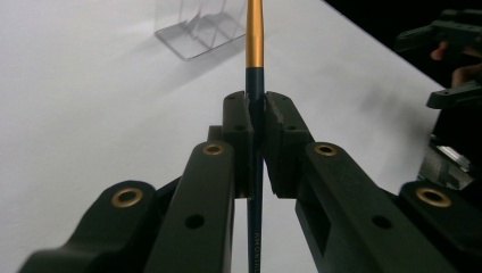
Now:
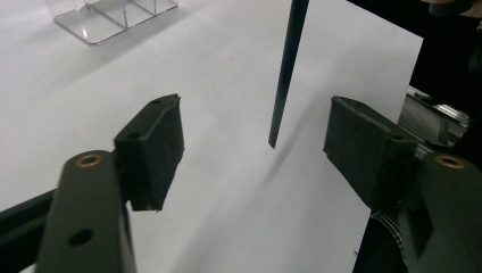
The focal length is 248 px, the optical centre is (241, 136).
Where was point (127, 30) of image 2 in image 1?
[211, 50]
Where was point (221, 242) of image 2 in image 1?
[288, 239]
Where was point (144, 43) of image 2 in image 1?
[224, 64]
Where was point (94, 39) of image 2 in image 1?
[186, 55]
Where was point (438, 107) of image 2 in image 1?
[441, 148]
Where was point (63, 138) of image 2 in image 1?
[169, 136]
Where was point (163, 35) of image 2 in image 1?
[237, 59]
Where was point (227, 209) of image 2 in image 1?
[292, 214]
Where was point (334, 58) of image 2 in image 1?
[373, 98]
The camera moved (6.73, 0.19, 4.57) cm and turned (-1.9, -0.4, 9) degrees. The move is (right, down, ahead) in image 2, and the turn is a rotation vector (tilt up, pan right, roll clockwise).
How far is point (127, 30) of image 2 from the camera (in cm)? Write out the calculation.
Match in image 1: (211, 50)
Lens distortion: small
Without the rotation = (211, 50) rotated by (1.9, 0.4, -9) degrees = (199, 47)
Parallax in x = 199 - 127 = 72 px
Pixels from centre = 199 - 241 = -42 px
Depth = (focal length * move right - pixels from centre * move ahead) / parallax = (248 * 6.73 - (-42) * 4.57) / 72 = (1669.04 - (-191.94)) / 72 = 1860.98 / 72 = 25.8 cm
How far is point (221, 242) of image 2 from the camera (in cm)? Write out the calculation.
Match in image 1: (288, 239)
Lens distortion: small
Without the rotation = (288, 239) rotated by (1.9, 0.4, -9) degrees = (304, 221)
Parallax in x = 304 - 221 = 83 px
Pixels from centre = 304 - 241 = 63 px
Depth = (focal length * move right - pixels from centre * move ahead) / parallax = (248 * 6.73 - 63 * 4.57) / 83 = (1669.04 - 287.91) / 83 = 1381.13 / 83 = 16.6 cm
